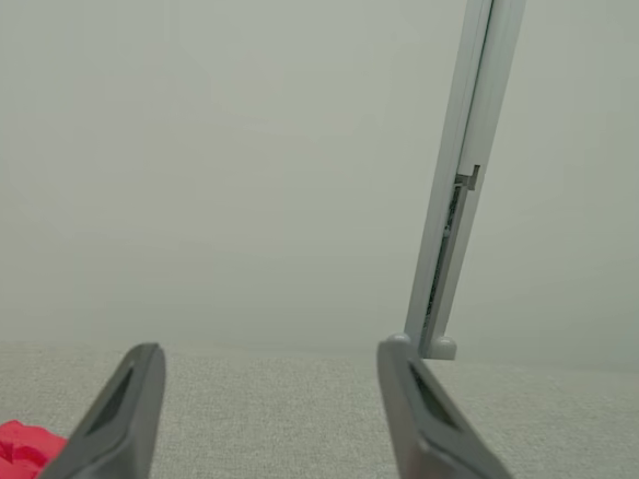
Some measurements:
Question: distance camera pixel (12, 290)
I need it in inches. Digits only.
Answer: 31.1

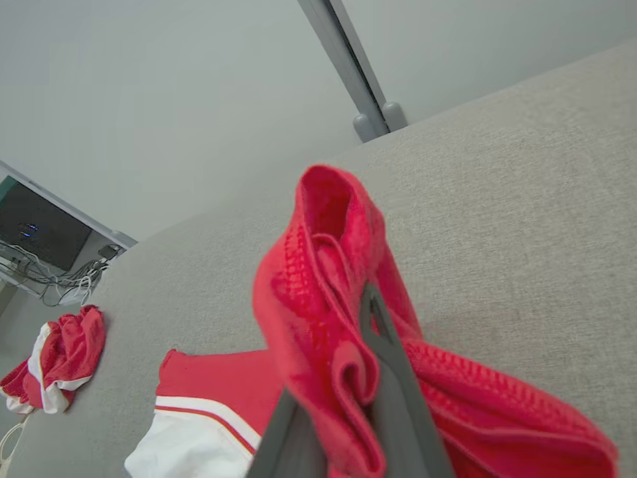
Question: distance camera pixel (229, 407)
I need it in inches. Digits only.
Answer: 10.1

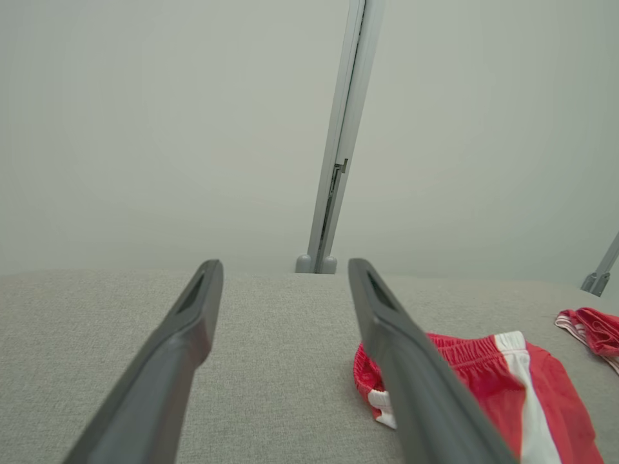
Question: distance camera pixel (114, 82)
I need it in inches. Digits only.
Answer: 24.4

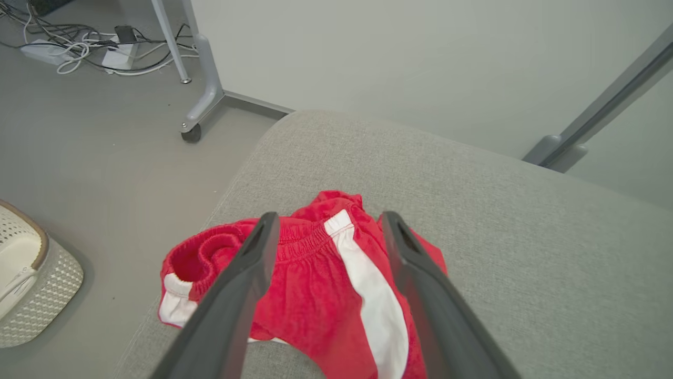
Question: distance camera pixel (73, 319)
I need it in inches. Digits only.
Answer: 20.7

